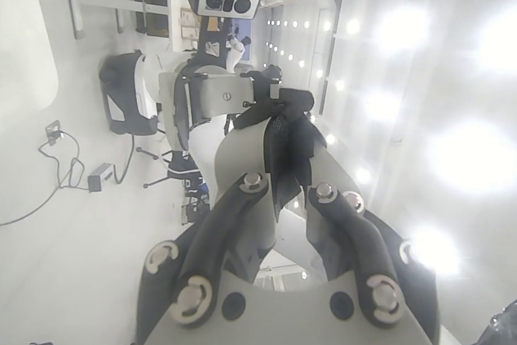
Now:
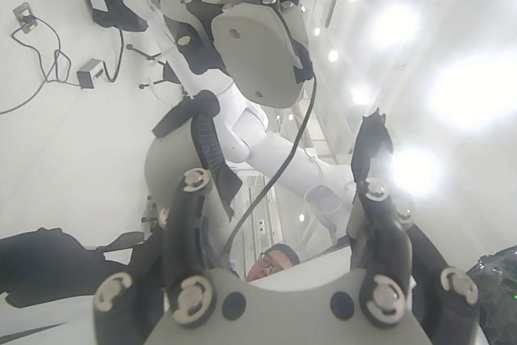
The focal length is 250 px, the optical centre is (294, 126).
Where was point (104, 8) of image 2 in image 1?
[121, 118]
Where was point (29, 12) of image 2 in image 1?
[57, 127]
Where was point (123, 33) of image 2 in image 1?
[135, 138]
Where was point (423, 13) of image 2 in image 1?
[405, 94]
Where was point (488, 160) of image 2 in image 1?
[512, 229]
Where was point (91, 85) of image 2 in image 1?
[99, 188]
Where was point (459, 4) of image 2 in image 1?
[434, 83]
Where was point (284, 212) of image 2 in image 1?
hidden
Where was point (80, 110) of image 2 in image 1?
[85, 214]
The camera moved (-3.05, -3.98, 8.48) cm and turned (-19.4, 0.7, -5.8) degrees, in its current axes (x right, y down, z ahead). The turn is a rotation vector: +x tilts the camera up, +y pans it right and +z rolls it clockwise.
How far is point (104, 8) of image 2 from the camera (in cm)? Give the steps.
Same point in image 1: (121, 118)
Lens distortion: small
With the camera's turn undone = (121, 118) rotated by (19.4, -0.7, 5.8) degrees = (108, 8)
Shift in x = 108 - 104 = 4 px, too small to triangulate
Depth ≈ 186.0 cm
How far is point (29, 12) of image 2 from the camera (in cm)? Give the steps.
Same point in image 1: (57, 127)
Lens distortion: small
With the camera's turn undone = (57, 127) rotated by (19.4, -0.7, 5.8) degrees = (38, 11)
Shift in x = 38 - 29 = 9 px, too small to triangulate
Depth ≈ 127.2 cm
